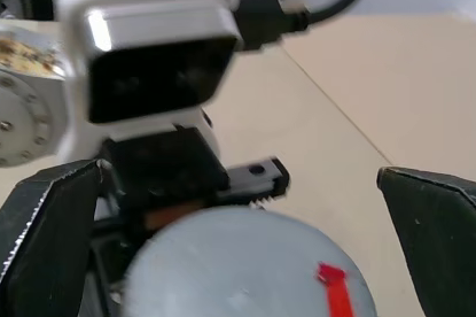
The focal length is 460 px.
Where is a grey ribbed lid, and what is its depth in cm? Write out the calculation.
Pixel: (246, 310)
Endpoints: (122, 303), (373, 303)
Size in pixels = 373 − 122 = 251 px
Actual size ≈ 5.1 cm
Distance from the camera = focal length × actual size / size in pixels = 460 × 5.1 / 251 = 9.3 cm
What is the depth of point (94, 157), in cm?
16.7
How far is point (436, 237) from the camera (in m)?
0.082
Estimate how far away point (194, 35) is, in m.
0.120
